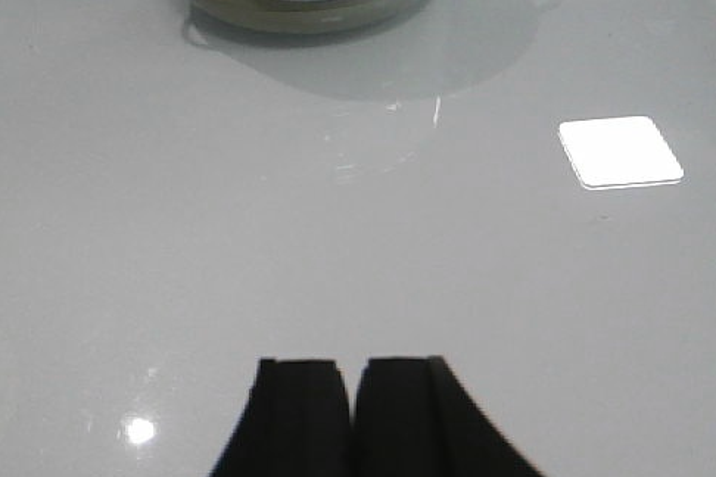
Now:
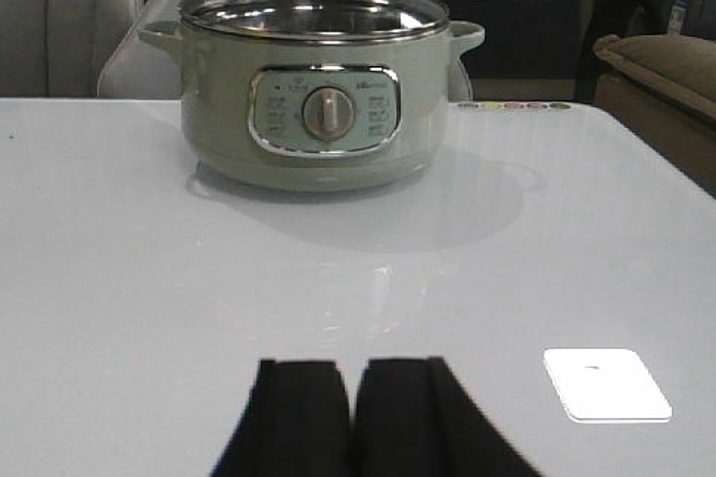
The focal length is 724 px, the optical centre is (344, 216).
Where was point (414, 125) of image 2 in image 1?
out of view
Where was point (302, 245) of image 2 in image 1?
[308, 98]
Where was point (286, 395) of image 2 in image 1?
on the gripper
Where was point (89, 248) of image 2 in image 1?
[95, 117]
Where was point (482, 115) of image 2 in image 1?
out of view
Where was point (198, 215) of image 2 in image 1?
[199, 70]
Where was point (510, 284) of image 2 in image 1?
[521, 129]
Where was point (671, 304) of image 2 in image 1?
[683, 138]
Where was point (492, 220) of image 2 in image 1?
[504, 50]
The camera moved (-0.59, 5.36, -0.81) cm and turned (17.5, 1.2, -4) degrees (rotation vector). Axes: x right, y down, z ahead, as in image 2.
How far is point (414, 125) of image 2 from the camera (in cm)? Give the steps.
In image 1: out of view, so can't triangulate
Depth by eye ≈ 60.5 cm
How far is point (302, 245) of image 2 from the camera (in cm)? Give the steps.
In image 1: (308, 98)
Lens distortion: small
Corrected for the turn = (308, 98) rotated by (-17.5, -1.2, 4) degrees = (293, 318)
Disparity in y = 318 − 245 = 73 px
Pixels from centre = 318 − 216 = 102 px
Depth = (focal length × move down − pixels from centre × move ahead) / disparity = (724 × 5.36 − 102 × (-0.81)) / 73 = (3880.64 − (-82.62)) / 73 = 3963.26 / 73 = 54.3 cm
